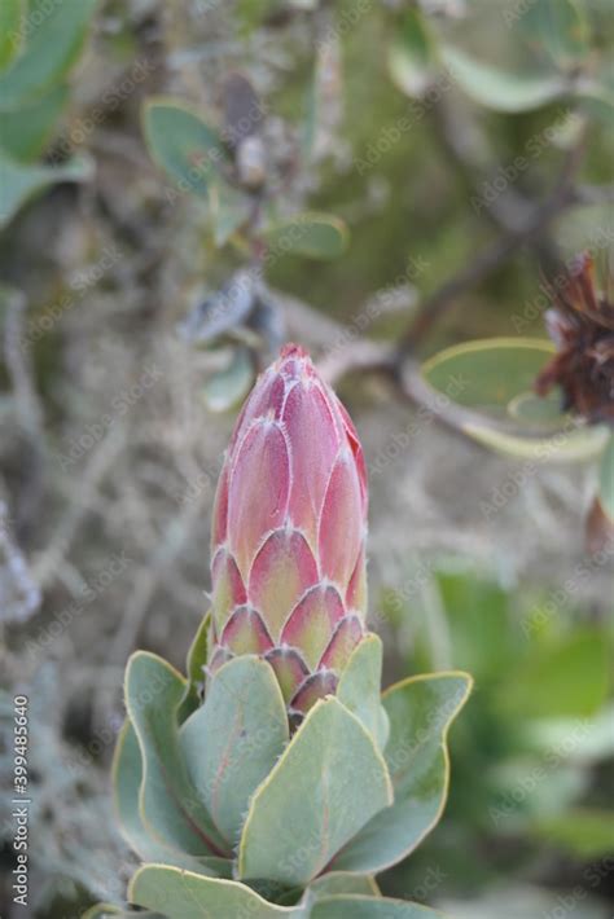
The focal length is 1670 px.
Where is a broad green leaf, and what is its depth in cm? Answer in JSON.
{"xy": [165, 760], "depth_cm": 41.6}
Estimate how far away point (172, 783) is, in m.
0.415
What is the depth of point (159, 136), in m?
0.541
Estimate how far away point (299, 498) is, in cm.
37.7
